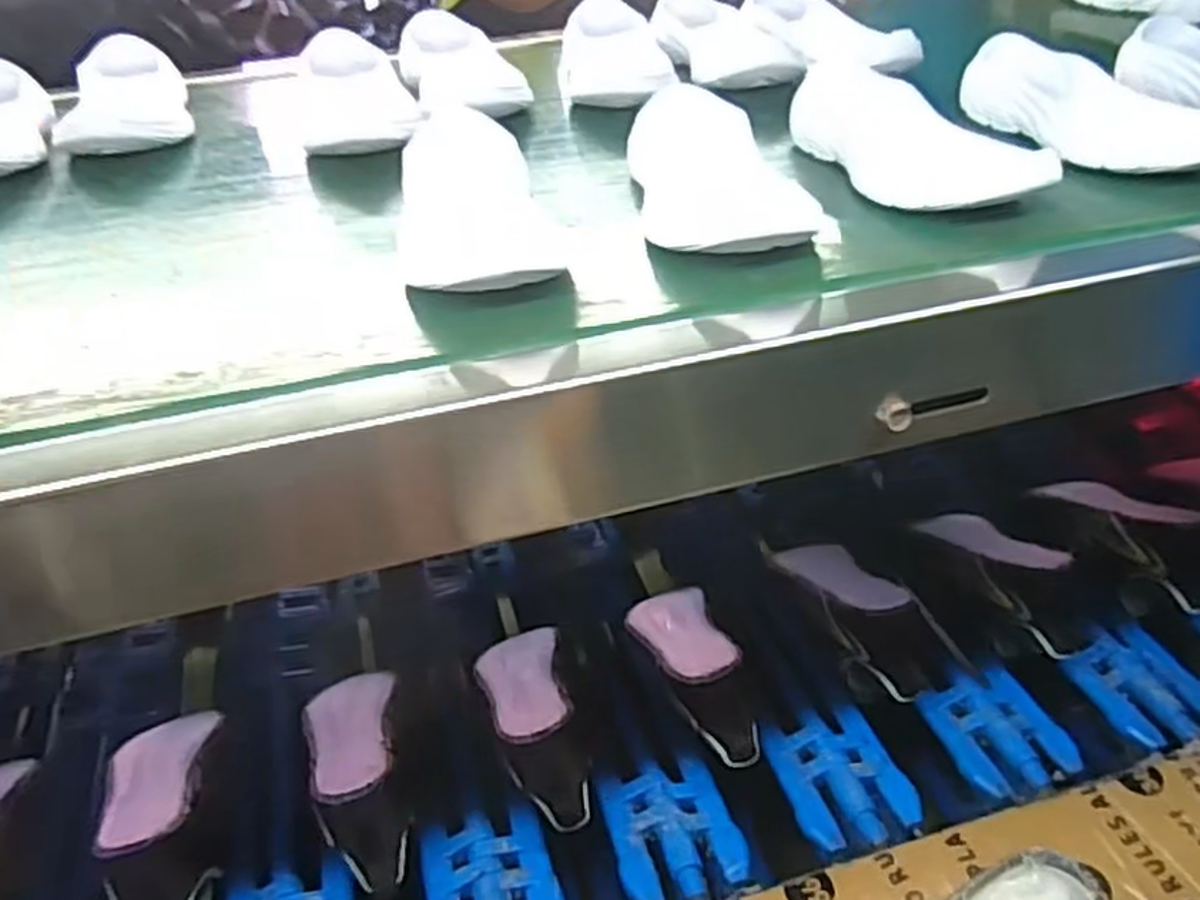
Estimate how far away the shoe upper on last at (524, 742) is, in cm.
73.6
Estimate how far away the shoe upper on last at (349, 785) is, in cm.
71.2
